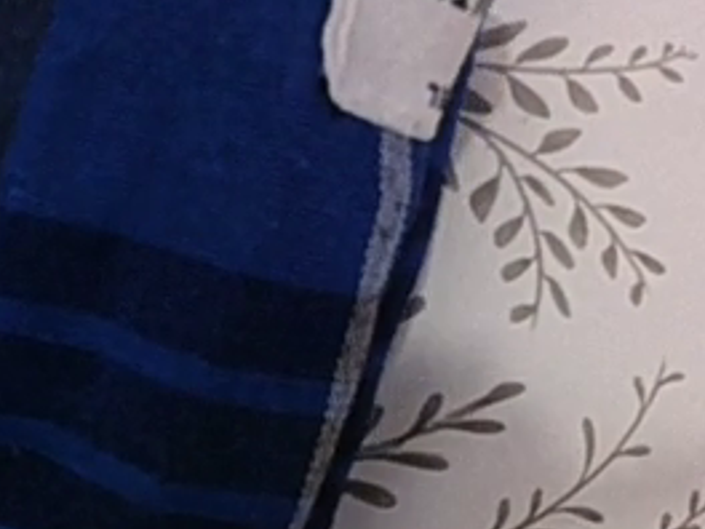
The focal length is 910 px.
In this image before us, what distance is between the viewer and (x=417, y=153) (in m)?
0.095

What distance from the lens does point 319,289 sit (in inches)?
3.59

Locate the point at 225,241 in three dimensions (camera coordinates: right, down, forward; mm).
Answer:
(-13, -2, 90)

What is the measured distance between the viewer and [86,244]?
0.296 feet

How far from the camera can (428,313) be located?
10.0 cm

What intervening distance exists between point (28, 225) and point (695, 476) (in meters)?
0.079

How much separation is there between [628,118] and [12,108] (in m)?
0.069

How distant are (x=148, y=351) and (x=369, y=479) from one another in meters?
0.028

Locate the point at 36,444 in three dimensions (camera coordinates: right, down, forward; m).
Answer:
(-0.032, 0.018, 0.088)

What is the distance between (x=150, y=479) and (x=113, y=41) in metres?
0.046

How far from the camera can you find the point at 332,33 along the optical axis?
0.093 meters

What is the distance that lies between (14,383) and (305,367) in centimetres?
3.0

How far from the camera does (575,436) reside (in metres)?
0.099

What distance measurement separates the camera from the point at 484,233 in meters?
0.102

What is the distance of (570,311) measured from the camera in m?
0.101

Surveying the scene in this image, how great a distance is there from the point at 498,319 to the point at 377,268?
0.054 feet

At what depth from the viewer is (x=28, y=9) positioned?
9.2 centimetres

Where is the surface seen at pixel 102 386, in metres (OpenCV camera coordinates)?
(-0.025, 0.012, 0.088)
